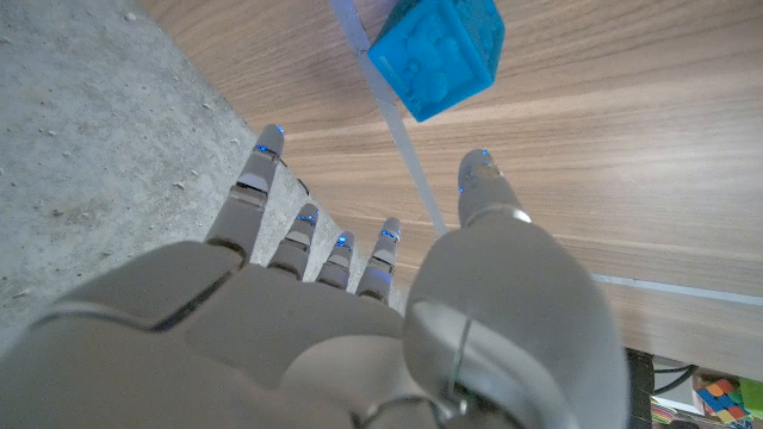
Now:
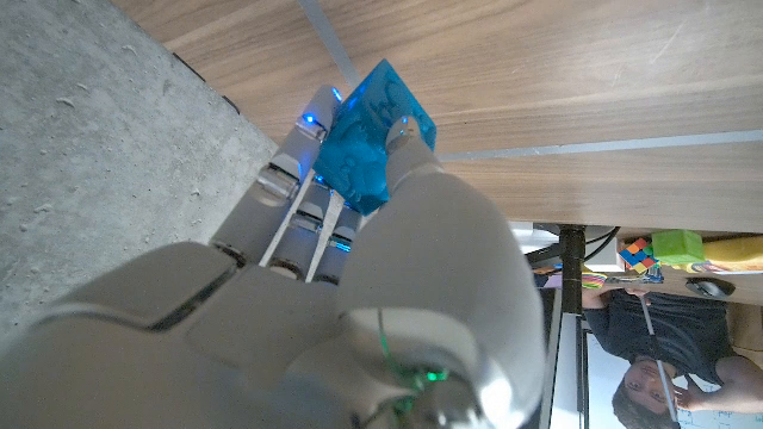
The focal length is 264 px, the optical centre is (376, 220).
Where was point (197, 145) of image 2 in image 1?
[268, 221]
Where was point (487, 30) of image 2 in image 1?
[569, 178]
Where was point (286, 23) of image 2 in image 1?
[374, 143]
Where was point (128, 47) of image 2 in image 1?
[235, 140]
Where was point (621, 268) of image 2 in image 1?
[699, 411]
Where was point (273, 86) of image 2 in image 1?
[346, 180]
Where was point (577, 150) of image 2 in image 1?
[654, 288]
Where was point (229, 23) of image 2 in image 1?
[324, 135]
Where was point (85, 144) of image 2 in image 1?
[183, 220]
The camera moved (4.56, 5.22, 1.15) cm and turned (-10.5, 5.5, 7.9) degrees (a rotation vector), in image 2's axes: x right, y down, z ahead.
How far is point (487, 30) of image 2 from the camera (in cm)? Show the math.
Match in image 1: (569, 178)
Lens distortion: small, but non-square pixels can throw off triangulation
Depth ≈ 23.0 cm
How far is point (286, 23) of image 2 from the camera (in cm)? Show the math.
Match in image 1: (374, 143)
Lens distortion: small, but non-square pixels can throw off triangulation
Depth ≈ 26.5 cm
